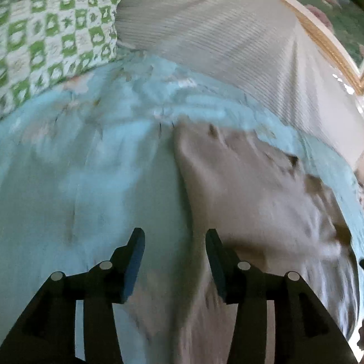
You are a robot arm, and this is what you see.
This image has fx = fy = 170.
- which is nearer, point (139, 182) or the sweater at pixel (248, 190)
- It's point (139, 182).
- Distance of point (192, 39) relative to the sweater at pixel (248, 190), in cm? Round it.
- approx 41 centimeters
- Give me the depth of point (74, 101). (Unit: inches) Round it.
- Roughly 9 inches from the viewpoint.
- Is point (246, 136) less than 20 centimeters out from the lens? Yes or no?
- No
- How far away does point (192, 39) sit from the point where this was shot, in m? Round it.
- Around 0.34 meters.
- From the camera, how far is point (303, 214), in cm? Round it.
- Roughly 26 centimeters.
